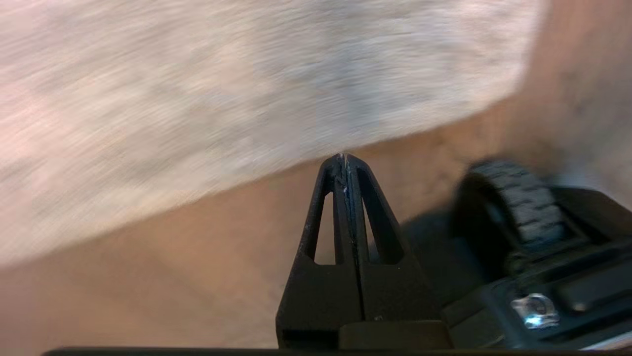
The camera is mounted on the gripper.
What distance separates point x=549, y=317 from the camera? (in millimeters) Approximately 301 millimetres.
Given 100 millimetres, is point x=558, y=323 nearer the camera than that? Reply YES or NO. NO.
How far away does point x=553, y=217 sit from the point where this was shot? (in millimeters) Approximately 363 millimetres.
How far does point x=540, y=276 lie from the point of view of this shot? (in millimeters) Approximately 320 millimetres.
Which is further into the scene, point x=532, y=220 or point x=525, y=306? Point x=532, y=220.
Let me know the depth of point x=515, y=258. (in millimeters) Approximately 326 millimetres.
